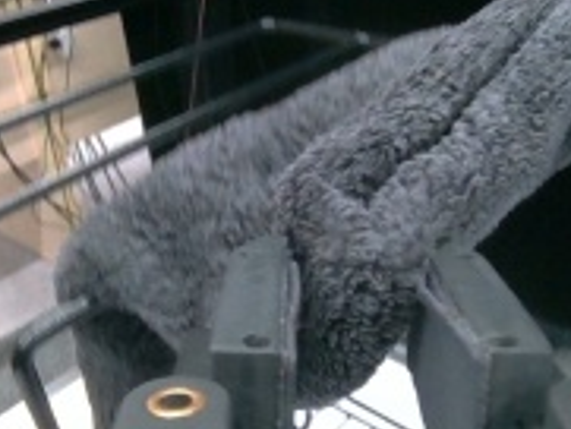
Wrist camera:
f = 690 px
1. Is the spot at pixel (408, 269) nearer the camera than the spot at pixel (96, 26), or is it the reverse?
spot at pixel (408, 269)
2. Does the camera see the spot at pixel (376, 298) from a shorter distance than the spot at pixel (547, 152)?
yes
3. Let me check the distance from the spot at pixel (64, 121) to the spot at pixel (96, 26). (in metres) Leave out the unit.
0.22
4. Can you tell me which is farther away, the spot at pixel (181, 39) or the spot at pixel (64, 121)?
spot at pixel (64, 121)
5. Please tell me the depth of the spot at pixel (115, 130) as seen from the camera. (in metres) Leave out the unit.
1.69
